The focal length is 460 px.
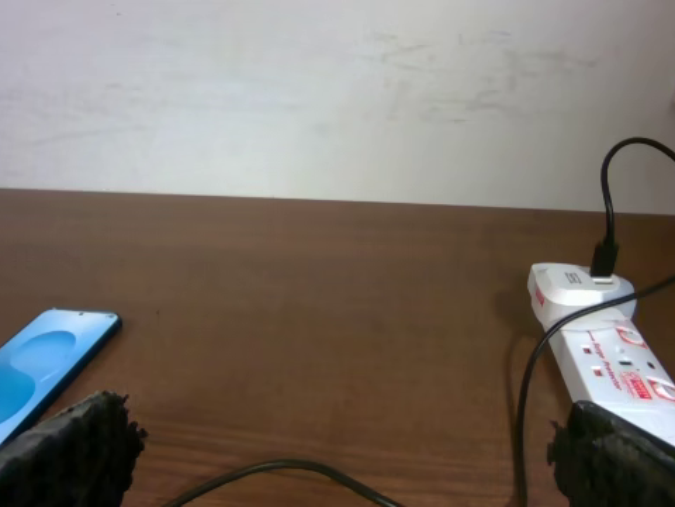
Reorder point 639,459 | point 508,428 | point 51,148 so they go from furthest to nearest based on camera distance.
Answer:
point 51,148 > point 508,428 > point 639,459

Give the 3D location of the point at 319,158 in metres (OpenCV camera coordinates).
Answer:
(-0.023, -0.126, 0.607)

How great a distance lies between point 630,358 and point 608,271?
80 millimetres

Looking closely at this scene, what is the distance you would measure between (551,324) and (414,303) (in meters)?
0.118

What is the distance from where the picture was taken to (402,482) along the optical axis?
266mm

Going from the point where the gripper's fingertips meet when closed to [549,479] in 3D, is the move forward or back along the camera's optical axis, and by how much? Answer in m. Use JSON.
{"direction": "forward", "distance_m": 0.170}

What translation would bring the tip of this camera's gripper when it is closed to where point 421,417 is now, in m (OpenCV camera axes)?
(0.054, 0.076, 0.212)

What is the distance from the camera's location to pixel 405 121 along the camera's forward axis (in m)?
0.573

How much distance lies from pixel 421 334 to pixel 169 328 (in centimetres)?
21.3

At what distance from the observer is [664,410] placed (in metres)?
0.276

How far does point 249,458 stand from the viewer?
11.06 inches

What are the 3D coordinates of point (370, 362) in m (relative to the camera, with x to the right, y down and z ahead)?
(0.026, 0.084, 0.354)

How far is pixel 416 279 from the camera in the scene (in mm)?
458

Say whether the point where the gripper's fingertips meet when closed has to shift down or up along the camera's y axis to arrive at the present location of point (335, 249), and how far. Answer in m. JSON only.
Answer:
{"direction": "up", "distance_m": 0.039}

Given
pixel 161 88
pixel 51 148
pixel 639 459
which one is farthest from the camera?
pixel 51 148

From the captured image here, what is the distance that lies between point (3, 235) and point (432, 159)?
0.530 m

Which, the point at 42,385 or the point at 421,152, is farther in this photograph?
the point at 421,152

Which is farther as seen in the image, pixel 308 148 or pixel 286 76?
pixel 308 148

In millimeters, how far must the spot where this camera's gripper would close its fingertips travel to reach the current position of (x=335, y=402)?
236

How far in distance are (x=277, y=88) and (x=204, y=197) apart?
0.614 feet

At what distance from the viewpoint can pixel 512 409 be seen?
0.312m

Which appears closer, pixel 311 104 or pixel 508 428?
pixel 508 428

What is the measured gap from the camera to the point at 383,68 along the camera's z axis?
545 millimetres

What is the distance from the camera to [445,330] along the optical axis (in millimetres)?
388

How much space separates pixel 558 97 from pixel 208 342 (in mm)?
482

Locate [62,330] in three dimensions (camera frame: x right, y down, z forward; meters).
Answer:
(-0.224, 0.063, 0.376)

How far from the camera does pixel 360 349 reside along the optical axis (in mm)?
367
